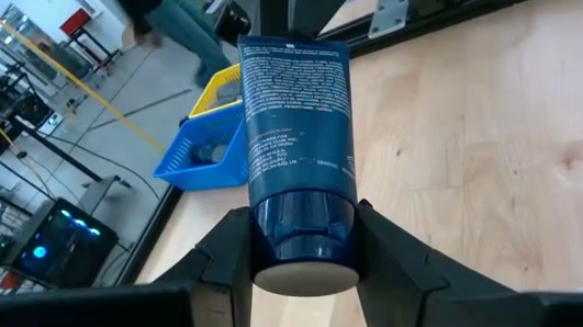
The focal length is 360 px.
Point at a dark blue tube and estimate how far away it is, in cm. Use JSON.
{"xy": [299, 157], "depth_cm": 9.4}
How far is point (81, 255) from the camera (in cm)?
227.9
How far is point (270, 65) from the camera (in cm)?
10.8
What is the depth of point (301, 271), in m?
0.09
